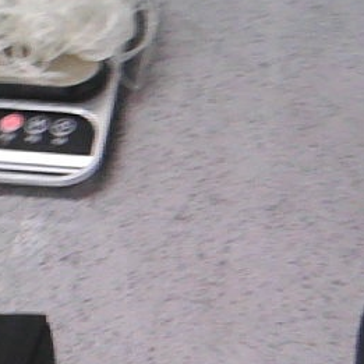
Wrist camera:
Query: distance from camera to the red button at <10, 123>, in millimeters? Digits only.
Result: 383
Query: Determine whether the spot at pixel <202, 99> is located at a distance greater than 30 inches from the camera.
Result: No
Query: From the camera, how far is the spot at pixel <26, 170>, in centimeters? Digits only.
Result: 36.5
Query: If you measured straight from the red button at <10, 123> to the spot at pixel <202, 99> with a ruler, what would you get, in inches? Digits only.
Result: 4.6
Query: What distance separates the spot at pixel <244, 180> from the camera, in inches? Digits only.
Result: 15.1
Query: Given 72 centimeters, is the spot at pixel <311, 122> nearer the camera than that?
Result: Yes
